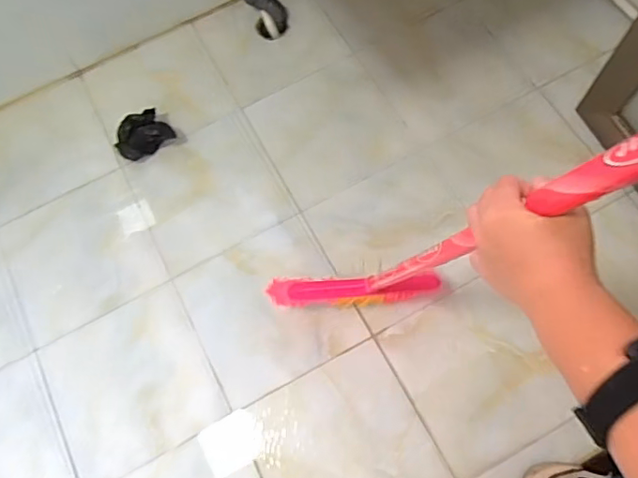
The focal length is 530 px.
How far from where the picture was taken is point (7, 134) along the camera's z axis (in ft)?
3.862

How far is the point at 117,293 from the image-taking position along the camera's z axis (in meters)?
1.068

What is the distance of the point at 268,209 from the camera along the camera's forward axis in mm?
1110

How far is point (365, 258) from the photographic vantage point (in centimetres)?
105.5

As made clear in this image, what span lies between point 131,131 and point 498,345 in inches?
33.21

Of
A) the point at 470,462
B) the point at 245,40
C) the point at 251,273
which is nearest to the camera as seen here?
the point at 470,462

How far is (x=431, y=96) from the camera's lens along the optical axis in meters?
1.180

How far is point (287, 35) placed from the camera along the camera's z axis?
1.246m

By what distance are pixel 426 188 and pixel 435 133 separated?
0.130 meters

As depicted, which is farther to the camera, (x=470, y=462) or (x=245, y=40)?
(x=245, y=40)

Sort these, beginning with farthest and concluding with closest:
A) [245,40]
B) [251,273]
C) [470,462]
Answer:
[245,40]
[251,273]
[470,462]

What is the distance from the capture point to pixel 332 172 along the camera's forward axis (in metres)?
1.125

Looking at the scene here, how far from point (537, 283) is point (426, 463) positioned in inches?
27.19

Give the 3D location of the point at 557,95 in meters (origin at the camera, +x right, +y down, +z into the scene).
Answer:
(0.524, -0.316, 1.160)

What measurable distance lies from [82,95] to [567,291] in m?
1.168

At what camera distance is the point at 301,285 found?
0.892m

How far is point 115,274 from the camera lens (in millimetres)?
1078

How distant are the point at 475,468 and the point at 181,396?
539 millimetres

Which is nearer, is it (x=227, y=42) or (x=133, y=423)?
(x=133, y=423)

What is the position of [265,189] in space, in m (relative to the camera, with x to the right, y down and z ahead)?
(-0.112, -0.104, 1.119)

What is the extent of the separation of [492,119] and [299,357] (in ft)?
2.122

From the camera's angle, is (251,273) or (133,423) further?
(251,273)

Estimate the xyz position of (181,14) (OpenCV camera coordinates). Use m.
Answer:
(-0.327, -0.535, 1.257)
